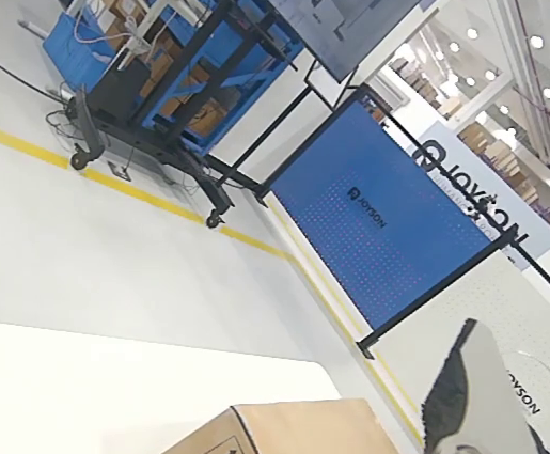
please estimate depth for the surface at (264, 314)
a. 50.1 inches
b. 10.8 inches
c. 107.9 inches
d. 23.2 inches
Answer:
c
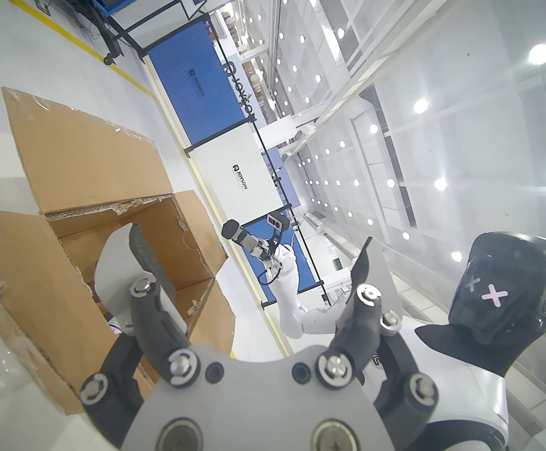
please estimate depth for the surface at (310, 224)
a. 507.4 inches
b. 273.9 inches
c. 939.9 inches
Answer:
b
